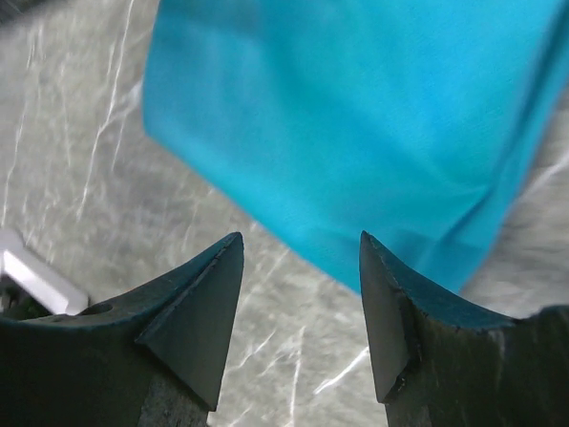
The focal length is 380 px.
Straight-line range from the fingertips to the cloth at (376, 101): 7.4 centimeters.
